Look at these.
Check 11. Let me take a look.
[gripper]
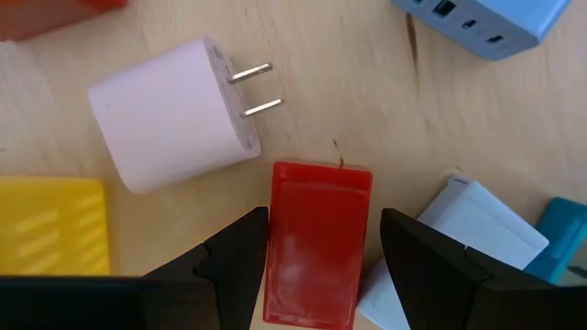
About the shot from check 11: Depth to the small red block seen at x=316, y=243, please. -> roughly 10.7 centimeters
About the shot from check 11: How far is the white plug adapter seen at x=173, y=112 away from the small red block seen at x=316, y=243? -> roughly 6.6 centimeters
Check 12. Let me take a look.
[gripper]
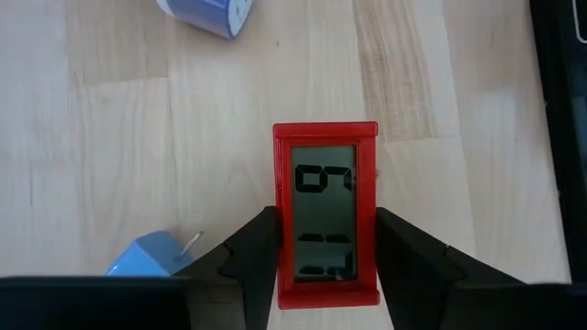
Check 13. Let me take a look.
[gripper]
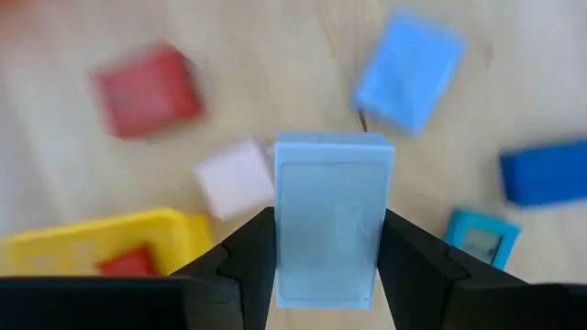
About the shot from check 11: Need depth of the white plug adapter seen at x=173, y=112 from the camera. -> roughly 9.6 centimeters
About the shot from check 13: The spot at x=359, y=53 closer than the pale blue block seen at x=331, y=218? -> no
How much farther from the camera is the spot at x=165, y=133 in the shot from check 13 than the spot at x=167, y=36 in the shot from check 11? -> 9.9 centimeters
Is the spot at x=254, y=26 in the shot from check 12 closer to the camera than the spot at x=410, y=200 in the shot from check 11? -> no
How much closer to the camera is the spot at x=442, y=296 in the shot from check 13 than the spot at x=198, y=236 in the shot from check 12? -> 8.3 centimeters
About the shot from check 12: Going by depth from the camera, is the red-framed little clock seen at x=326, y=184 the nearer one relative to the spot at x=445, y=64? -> yes
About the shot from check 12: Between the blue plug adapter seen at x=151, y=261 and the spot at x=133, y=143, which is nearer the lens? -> the blue plug adapter seen at x=151, y=261
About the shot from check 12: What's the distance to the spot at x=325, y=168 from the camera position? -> roughly 10.0 centimeters
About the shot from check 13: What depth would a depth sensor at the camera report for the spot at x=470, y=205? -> roughly 20.0 centimeters
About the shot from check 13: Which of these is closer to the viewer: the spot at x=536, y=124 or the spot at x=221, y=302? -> the spot at x=221, y=302
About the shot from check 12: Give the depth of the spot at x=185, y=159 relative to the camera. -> roughly 14.6 centimeters
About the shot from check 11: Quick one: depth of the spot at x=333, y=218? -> roughly 10.5 centimeters
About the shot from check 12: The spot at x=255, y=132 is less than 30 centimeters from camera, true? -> yes
